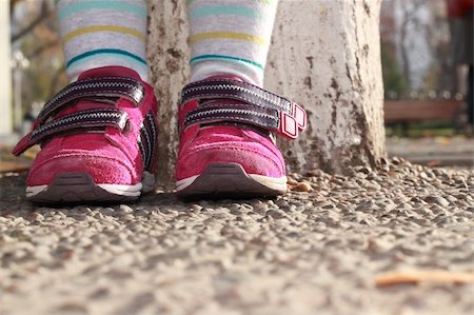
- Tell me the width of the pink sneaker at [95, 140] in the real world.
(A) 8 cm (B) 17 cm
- A
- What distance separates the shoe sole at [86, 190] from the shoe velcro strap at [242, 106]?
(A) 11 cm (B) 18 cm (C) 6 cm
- A
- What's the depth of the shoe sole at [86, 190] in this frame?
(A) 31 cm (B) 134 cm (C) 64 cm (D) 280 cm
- C
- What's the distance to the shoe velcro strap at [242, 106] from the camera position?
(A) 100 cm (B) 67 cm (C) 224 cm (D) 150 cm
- B
